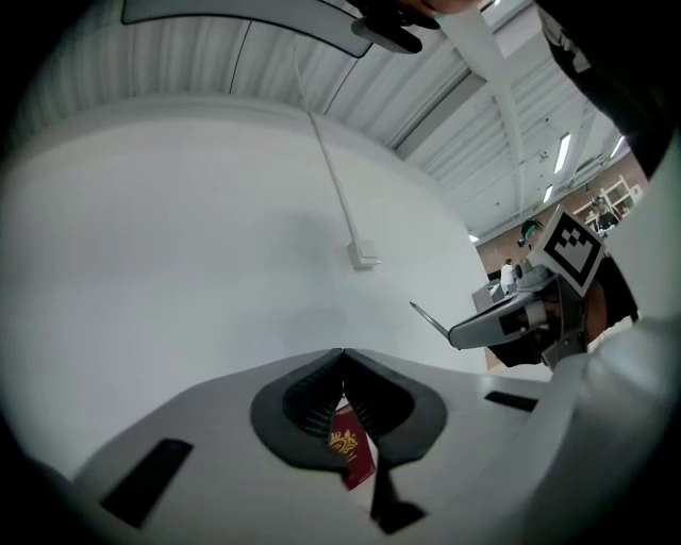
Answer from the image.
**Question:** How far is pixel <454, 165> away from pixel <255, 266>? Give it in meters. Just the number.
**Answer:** 2.384

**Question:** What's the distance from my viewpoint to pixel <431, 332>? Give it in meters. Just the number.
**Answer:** 0.582

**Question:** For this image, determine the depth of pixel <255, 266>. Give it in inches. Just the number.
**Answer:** 13.4

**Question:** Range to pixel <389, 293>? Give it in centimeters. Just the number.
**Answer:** 53.2

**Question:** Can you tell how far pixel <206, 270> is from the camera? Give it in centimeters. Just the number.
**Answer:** 28.1

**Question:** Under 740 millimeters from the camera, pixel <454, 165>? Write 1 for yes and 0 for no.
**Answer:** 0

